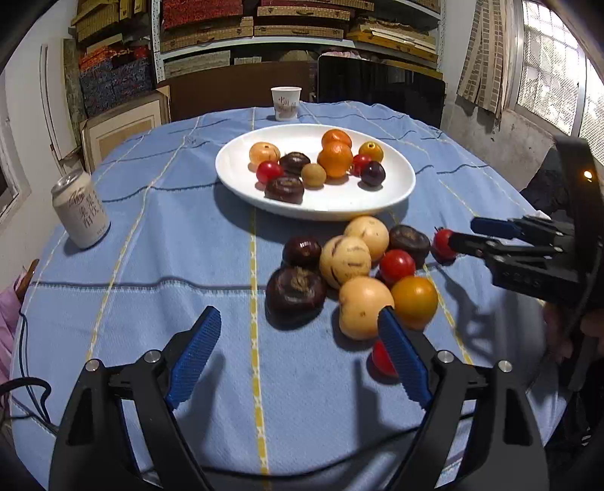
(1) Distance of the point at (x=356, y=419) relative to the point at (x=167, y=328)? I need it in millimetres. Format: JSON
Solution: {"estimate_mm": 147}
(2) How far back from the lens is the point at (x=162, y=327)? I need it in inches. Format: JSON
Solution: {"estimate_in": 5.9}
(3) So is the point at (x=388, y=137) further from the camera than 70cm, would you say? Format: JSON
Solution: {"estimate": false}
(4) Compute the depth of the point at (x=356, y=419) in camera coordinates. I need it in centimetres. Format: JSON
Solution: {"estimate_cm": 11.2}
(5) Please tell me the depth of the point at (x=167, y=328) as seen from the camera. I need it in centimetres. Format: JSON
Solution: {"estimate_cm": 14.8}
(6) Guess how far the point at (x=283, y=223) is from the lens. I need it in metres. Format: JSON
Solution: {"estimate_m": 0.235}
